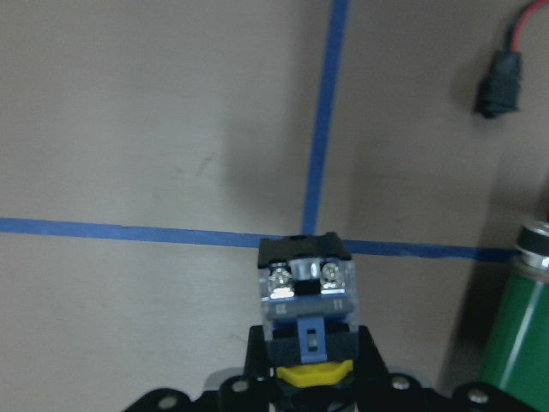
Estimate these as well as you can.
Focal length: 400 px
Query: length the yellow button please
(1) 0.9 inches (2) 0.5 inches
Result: (1) 0.9 inches
